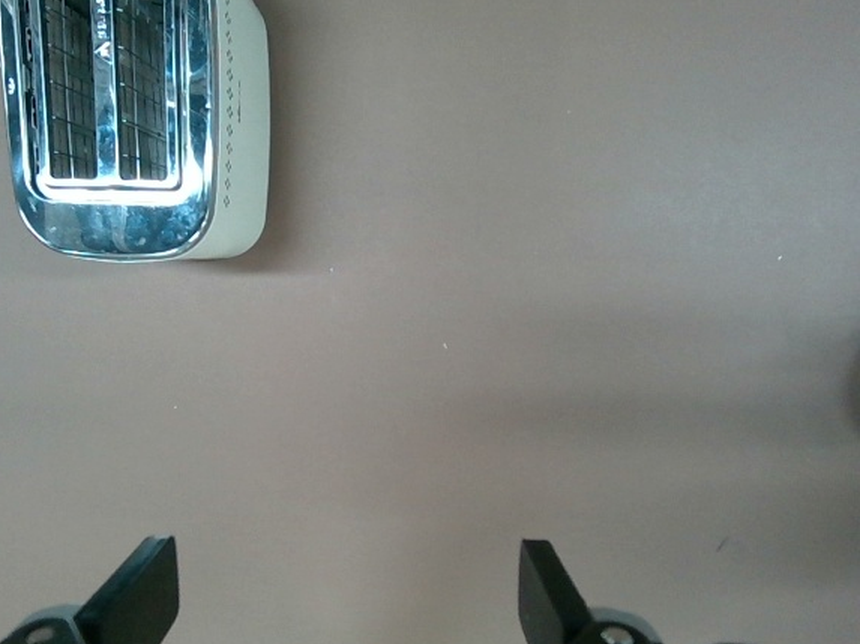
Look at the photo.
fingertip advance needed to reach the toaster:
308 mm
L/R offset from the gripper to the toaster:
183 mm to the left
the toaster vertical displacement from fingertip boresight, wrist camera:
243 mm up
